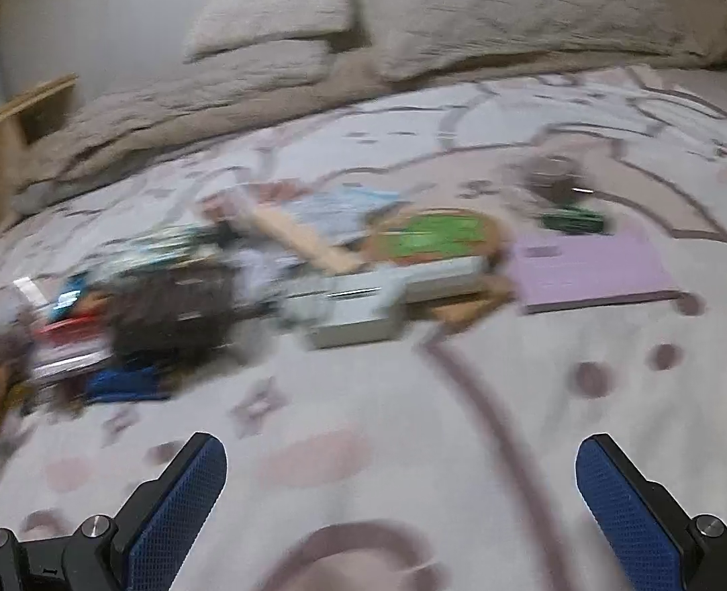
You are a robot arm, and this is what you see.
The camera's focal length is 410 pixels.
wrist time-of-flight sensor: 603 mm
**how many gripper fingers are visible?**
two fingers

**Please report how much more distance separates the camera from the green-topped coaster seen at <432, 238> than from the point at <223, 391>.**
About 5.4 cm.

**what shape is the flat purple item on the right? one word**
Rectangular

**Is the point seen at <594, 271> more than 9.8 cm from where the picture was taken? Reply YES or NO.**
YES

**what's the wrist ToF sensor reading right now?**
The wrist time-of-flight sensor reads 603 mm.

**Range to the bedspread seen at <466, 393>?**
17.7 cm, roughly.

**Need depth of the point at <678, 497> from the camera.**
Depth: 10.6 cm.

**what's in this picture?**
A blurry view of assorted small items spread over a patterned bedspread, with pillows behind them and two gripper fingers in the foreground.

